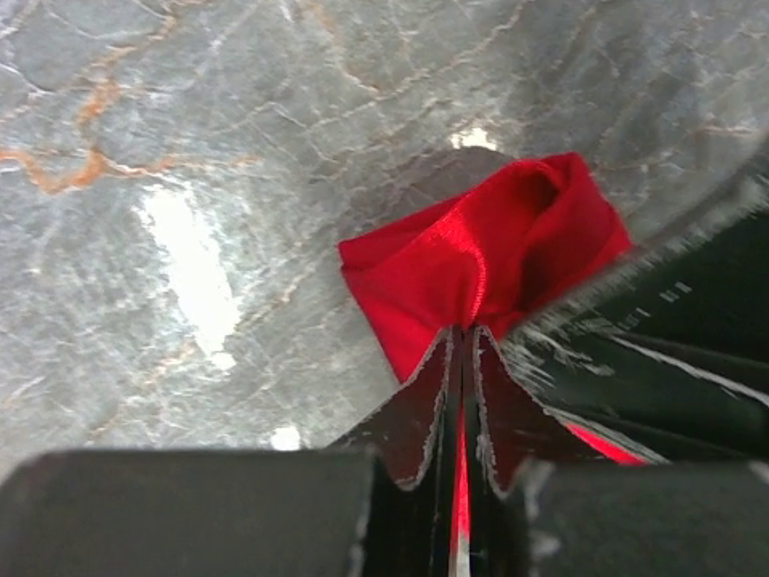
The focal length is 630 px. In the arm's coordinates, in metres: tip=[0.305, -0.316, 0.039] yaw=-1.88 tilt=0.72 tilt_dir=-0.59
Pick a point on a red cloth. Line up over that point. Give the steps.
Red cloth: at (491, 254)
Going straight down, the gripper lands at: (441, 311)
Offset right in the image ≈ 0.007 m
Offset up in the image ≈ 0.021 m
Image right, in the arm's axes = (cos(yaw), sin(yaw)) = (cos(-1.88), sin(-1.88)) = (-0.304, -0.953)
Image up, in the arm's axes = (-sin(yaw), cos(yaw)) = (0.953, -0.304)
Move = offset right × image right + offset up × image up = 0.007 × (-0.304, -0.953) + 0.021 × (0.953, -0.304) = (0.018, -0.013) m
Target = tip + move = (0.305, -0.316) + (0.018, -0.013) = (0.323, -0.329) m
Length of the move = √(0.018² + (-0.013)²) = 0.022 m
Lined up before the move (within 0.02 m)? 0.022 ≥ 0.02, so no
